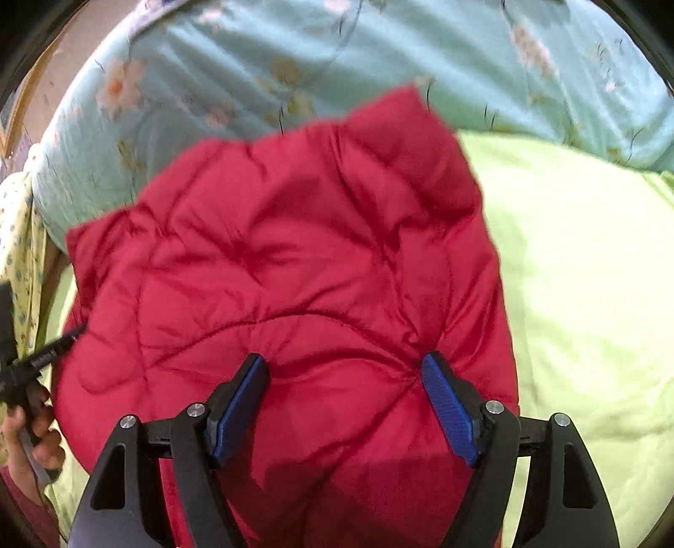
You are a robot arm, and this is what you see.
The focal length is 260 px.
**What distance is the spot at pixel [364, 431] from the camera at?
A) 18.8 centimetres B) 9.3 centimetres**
B

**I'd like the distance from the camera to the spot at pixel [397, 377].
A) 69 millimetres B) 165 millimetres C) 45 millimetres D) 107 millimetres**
D

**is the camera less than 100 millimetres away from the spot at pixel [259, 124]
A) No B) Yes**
A

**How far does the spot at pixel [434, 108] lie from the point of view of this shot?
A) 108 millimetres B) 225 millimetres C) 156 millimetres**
B

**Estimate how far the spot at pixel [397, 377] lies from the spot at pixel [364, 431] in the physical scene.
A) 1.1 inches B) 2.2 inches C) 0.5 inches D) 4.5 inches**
A

